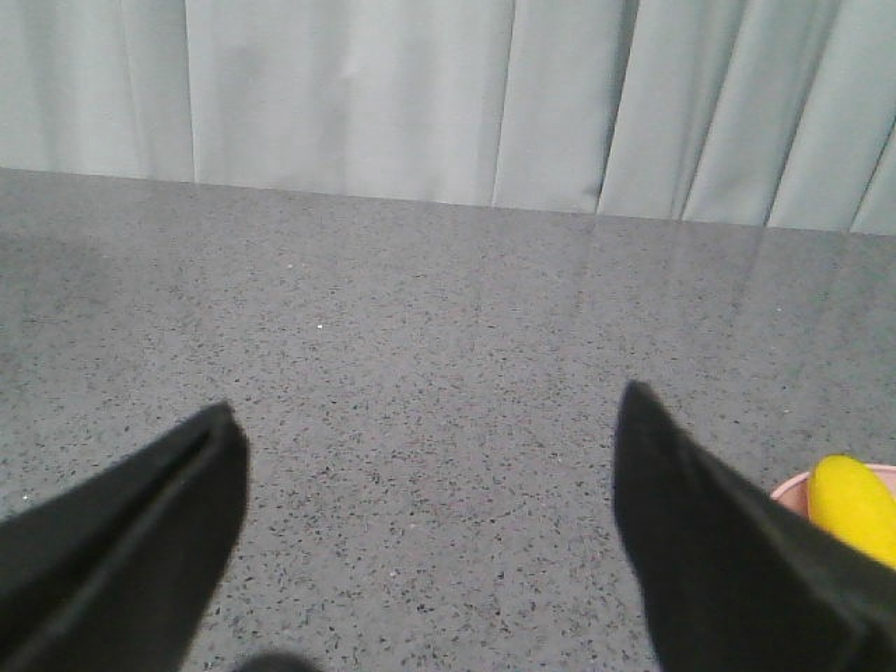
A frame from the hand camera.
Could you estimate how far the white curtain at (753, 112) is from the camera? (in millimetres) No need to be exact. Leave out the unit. 699
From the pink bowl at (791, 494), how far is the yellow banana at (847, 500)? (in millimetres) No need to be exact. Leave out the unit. 31
